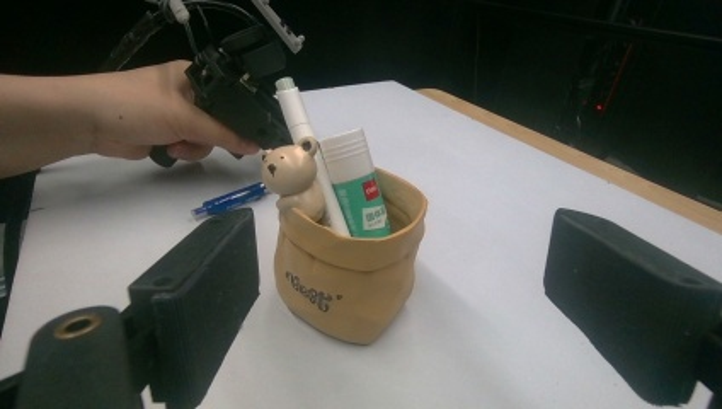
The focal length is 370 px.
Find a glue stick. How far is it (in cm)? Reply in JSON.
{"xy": [344, 149], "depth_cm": 19.5}
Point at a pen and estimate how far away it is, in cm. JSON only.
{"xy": [249, 193], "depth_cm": 31.3}
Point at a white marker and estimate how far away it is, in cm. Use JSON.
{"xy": [286, 89], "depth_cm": 20.3}
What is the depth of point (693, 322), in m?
0.061
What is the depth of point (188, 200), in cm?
31.5
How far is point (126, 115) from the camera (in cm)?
27.7
